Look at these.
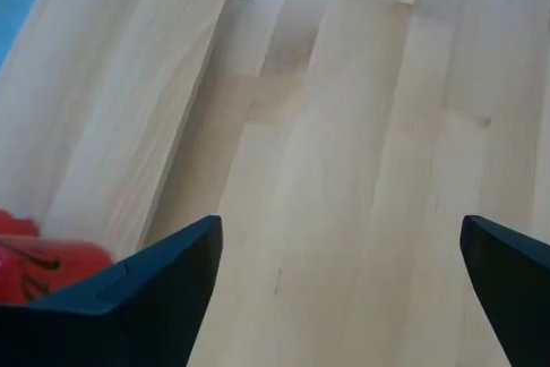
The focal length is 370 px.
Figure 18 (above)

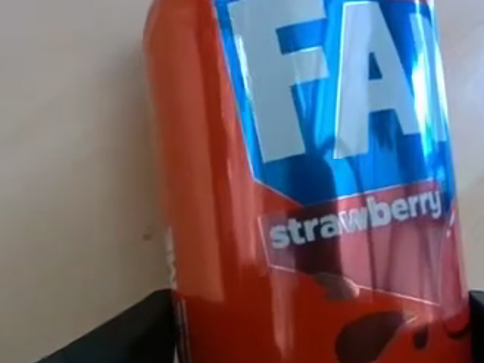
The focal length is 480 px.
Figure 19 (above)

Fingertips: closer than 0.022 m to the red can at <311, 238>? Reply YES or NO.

NO

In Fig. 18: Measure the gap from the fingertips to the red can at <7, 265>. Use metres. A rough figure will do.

0.19 m in a straight line.

